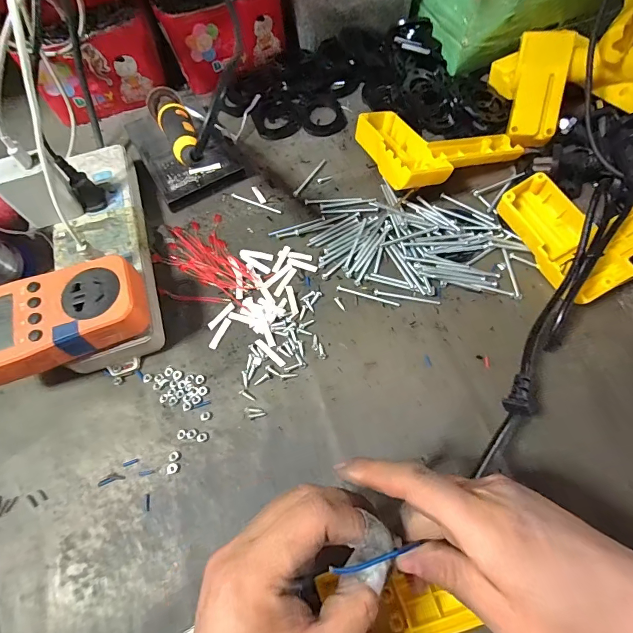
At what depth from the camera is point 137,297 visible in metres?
0.29

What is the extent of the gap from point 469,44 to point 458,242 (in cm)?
24.9

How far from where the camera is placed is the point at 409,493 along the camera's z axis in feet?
0.59

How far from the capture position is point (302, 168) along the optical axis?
407 millimetres

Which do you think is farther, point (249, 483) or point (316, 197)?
point (316, 197)

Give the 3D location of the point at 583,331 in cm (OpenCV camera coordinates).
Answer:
(22.3, 1.2, 32.1)

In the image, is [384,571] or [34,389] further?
[34,389]

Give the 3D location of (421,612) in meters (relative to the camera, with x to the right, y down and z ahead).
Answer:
(0.062, 0.175, 0.233)

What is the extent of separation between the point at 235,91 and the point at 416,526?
0.48 m

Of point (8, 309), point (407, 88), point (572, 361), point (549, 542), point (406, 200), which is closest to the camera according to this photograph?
point (549, 542)

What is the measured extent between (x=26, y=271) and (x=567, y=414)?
49.5cm

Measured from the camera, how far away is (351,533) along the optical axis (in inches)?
6.68

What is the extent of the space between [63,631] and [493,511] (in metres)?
0.28

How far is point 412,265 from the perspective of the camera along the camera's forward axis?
1.129 ft

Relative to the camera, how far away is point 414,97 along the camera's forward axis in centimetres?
41.5

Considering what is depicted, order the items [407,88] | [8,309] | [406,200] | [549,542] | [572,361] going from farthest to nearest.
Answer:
[407,88] > [406,200] > [572,361] > [8,309] > [549,542]

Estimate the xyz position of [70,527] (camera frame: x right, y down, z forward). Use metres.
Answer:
(-0.175, 0.150, 0.279)

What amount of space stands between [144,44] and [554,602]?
0.56 metres

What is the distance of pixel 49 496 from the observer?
289 mm

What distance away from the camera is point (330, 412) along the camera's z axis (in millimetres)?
302

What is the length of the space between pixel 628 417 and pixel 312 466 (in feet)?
0.80

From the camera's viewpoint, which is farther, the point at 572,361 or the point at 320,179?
the point at 320,179

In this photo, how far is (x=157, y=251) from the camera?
36.7 centimetres
